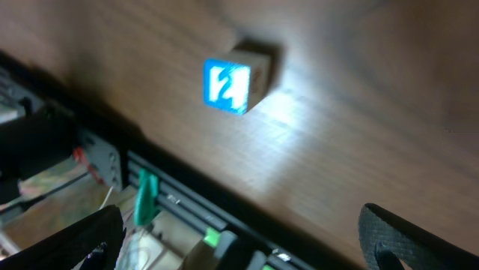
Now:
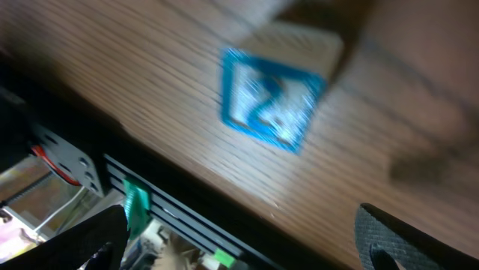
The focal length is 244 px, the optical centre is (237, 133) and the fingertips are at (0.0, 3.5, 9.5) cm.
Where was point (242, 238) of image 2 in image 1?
[227, 211]
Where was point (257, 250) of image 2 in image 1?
[240, 219]
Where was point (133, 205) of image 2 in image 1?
[144, 193]
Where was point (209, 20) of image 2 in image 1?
[201, 53]
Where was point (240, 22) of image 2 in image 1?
[217, 52]
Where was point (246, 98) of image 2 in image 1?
[215, 86]
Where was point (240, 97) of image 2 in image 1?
[212, 87]
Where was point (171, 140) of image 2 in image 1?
[176, 138]
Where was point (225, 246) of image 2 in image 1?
[213, 221]
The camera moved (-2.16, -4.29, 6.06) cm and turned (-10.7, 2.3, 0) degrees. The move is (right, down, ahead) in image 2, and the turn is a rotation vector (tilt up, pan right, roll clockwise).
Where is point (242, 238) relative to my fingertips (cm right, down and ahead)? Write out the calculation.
Match in image 1: (227, 211)
Lens distortion: small
Corrected for the turn = (227, 211) rotated by (10.7, -2.3, 0) degrees = (218, 163)
Disparity in y = 163 - 238 = -75 px
Pixels from centre = 163 - 133 = 30 px
Depth = (focal length × move down - pixels from centre × move ahead) / disparity = (244 × (-4.29) - 30 × 6.06) / (-75) = (-1046.76 - 181.8) / (-75) = -1228.56 / (-75) = 16.4 cm
Right of the camera = (x - centre x) × depth / focal length = (242 - 237) × 16.4 / 244 = 0.3 cm
Down from the camera = (y - centre y) × depth / focal length = (238 - 133) × 16.4 / 244 = 7.1 cm
From the fingertips = (right, down, depth) - fingertips = (0.3, 7.1, 16.4) - (0.0, 3.5, 9.5) = (0.3, 3.6, 6.9) cm
Is that point where the fingertips would close? no
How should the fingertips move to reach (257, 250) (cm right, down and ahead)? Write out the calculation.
Match in image 1: (240, 219)
Lens distortion: small
Corrected for the turn = (240, 219) rotated by (10.7, -2.3, 0) degrees = (230, 170)
Disparity in y = 170 - 250 = -80 px
Pixels from centre = 170 - 133 = 37 px
Depth = (focal length × move down - pixels from centre × move ahead) / disparity = (244 × (-4.29) - 37 × 6.06) / (-80) = (-1046.76 - 224.22) / (-80) = -1270.98 / (-80) = 15.9 cm
Right of the camera = (x - centre x) × depth / focal length = (257 - 237) × 15.9 / 244 = 1.3 cm
Down from the camera = (y - centre y) × depth / focal length = (250 - 133) × 15.9 / 244 = 7.6 cm
From the fingertips = (right, down, depth) - fingertips = (1.3, 7.6, 15.9) - (0.0, 3.5, 9.5) = (1.3, 4.1, 6.4) cm
Is that point where the fingertips would close? no
